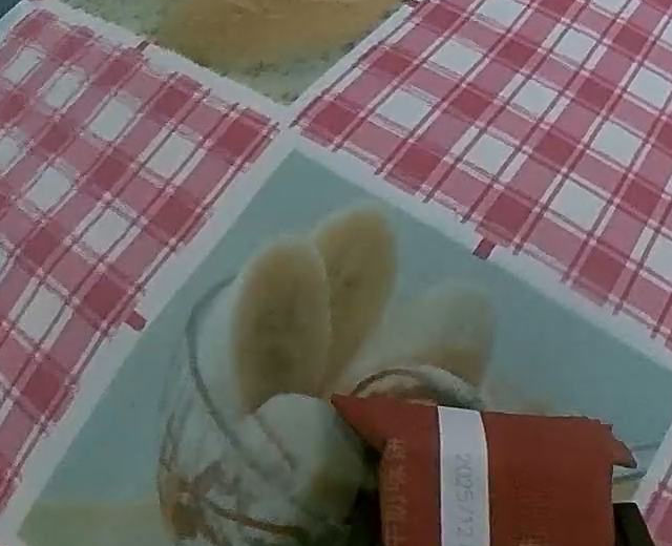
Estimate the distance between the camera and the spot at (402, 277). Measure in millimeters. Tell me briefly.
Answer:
It's roughly 148 mm from the lens.
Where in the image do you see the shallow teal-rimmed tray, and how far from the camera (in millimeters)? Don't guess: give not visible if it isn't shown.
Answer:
not visible
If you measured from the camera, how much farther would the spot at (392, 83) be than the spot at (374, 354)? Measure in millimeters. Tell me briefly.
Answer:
34 mm behind.
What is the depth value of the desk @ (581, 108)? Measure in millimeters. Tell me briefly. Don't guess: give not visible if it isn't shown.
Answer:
Estimated at 167 mm.
